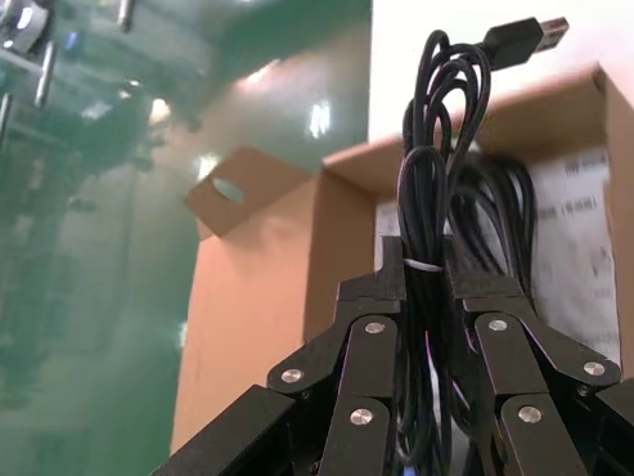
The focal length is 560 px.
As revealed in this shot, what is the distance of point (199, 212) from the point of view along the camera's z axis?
18.63 inches

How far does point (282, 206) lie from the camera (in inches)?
15.97

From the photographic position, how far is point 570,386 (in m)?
0.10

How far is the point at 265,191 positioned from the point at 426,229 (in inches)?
10.38

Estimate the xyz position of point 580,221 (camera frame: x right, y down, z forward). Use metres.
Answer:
(0.138, -0.008, 0.279)

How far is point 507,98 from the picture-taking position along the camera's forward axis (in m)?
0.27

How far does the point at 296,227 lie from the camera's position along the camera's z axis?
14.92 inches

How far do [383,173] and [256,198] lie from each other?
0.11 metres

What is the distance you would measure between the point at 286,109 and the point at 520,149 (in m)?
1.65

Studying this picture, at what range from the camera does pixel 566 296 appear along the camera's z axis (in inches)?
10.82

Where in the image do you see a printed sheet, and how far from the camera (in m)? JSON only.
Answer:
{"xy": [583, 263], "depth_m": 0.273}

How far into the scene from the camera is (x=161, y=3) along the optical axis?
3013 mm

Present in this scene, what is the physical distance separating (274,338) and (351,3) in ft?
5.36

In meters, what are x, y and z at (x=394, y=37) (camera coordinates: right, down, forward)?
(0.062, -0.157, 0.436)

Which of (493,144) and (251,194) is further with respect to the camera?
(251,194)

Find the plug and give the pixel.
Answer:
(529, 34)

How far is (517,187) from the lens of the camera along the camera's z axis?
303 millimetres
